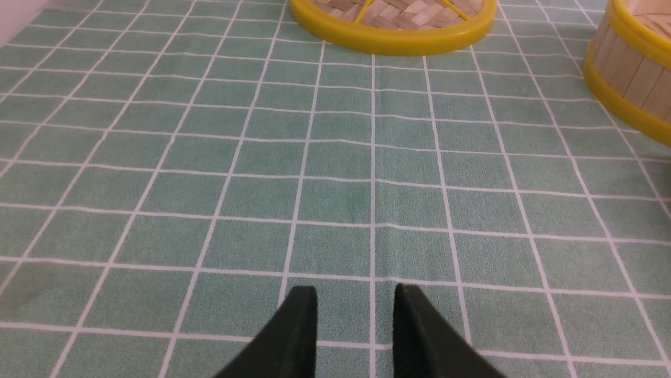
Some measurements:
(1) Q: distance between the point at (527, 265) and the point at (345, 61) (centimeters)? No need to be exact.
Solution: about 26 cm
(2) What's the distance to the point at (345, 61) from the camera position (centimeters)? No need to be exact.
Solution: about 45 cm
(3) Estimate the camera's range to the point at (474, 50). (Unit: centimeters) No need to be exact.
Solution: about 48 cm
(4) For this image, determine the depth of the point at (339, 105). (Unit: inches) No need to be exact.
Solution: about 16 in
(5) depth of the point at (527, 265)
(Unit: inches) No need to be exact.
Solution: about 11 in
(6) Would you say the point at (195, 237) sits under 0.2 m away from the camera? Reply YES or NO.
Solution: NO
